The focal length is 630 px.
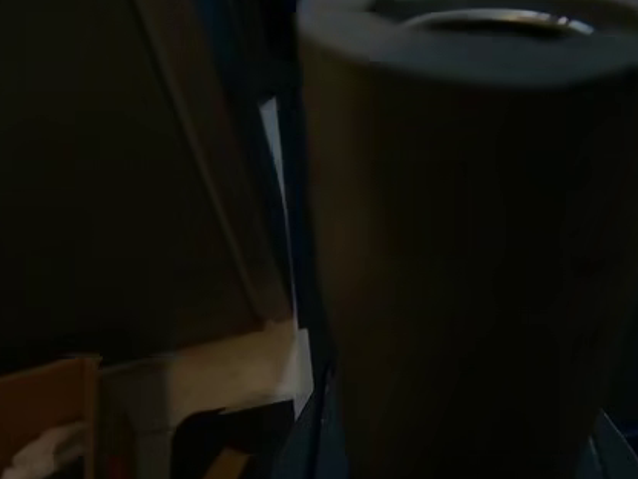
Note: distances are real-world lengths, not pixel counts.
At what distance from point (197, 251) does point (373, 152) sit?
87.3 centimetres

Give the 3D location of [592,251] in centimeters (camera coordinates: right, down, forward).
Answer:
(2.9, 0.1, 6.5)

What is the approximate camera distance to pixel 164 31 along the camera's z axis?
0.691m

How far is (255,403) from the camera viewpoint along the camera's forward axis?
0.988 metres

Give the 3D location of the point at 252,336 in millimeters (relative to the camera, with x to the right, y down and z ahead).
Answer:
(-110, 164, 1080)

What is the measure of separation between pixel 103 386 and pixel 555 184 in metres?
0.917

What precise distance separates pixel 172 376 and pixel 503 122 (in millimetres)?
1055

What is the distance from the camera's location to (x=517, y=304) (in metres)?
0.068

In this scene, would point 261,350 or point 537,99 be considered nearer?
point 537,99

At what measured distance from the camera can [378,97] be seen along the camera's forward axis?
0.201 ft

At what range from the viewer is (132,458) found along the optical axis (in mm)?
937

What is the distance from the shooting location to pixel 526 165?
59mm

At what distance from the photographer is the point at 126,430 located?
0.948 m

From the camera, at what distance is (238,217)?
88.8cm

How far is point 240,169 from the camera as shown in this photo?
83.9 cm

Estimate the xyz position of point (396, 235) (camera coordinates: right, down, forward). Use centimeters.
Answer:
(0.8, 0.0, 6.8)

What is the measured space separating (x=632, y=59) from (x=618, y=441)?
53 millimetres

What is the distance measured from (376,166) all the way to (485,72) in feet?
0.047

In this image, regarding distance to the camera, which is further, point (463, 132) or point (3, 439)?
point (3, 439)

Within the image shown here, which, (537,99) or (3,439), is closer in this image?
(537,99)

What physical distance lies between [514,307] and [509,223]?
0.011 meters
